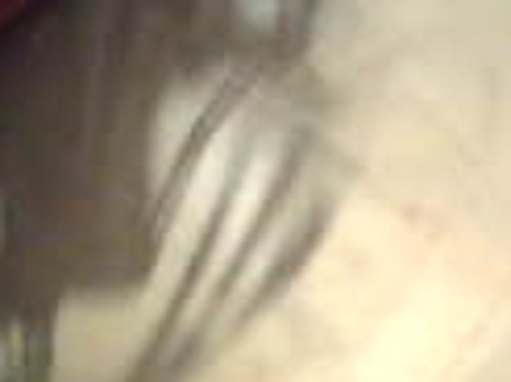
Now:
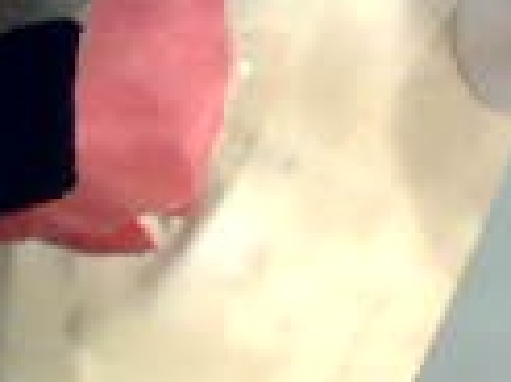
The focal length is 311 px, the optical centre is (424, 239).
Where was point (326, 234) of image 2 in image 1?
out of view
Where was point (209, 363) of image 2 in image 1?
out of view
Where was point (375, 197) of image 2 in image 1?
out of view
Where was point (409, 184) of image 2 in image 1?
out of view
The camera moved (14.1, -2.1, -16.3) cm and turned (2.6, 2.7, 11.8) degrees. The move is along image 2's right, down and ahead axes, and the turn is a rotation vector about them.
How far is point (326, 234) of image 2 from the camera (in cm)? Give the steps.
In image 1: out of view, so can't triangulate
Estimated depth ≈ 29.7 cm
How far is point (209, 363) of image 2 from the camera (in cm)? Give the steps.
In image 1: out of view, so can't triangulate
Estimated depth ≈ 24.9 cm
